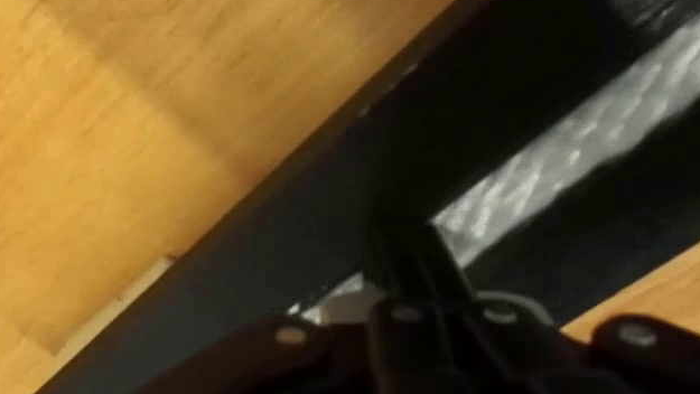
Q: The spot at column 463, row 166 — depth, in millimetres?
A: 166mm
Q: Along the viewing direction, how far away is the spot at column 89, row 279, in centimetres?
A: 25.8cm
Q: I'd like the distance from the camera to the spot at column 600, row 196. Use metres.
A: 0.168m
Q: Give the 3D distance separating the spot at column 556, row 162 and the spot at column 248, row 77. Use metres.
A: 0.088m
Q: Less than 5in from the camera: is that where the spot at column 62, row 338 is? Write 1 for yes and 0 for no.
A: 0
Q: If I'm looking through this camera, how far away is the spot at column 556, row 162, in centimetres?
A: 16.5cm
